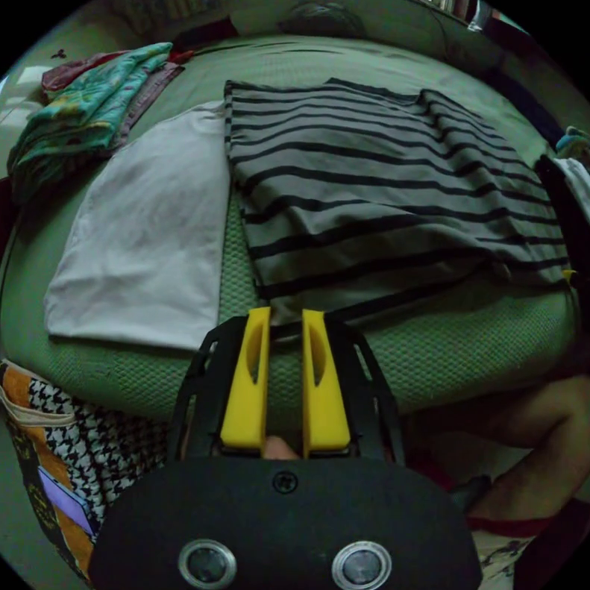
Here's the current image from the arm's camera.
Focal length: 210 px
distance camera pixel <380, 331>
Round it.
17 centimetres
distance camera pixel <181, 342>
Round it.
17 centimetres
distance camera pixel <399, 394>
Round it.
16 centimetres
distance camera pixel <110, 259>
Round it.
19 centimetres
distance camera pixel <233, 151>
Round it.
19 centimetres
